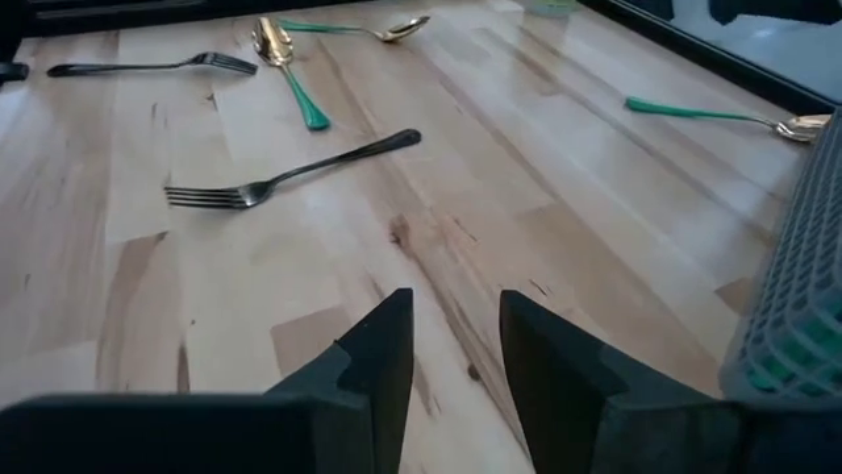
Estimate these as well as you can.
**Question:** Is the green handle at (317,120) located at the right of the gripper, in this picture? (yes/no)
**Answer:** No

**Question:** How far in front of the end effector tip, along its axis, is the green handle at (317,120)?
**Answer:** About 302mm.

